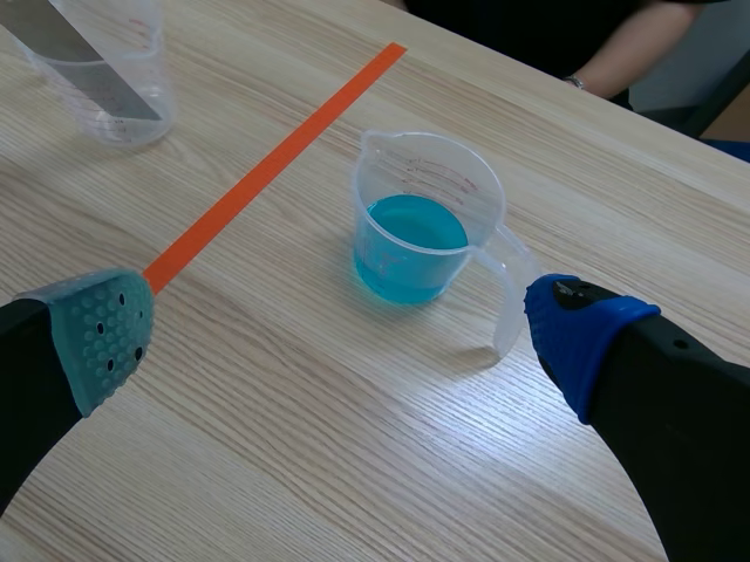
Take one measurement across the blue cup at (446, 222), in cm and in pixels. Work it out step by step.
Actual size: about 10.6 cm
Opposite edges: (407, 302), (480, 156)
Size in the image = sqrt((480 - 407)^2 + (302 - 156)^2) = 163 px
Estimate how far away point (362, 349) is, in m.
0.307
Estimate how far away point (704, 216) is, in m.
0.411
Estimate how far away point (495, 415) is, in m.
0.295
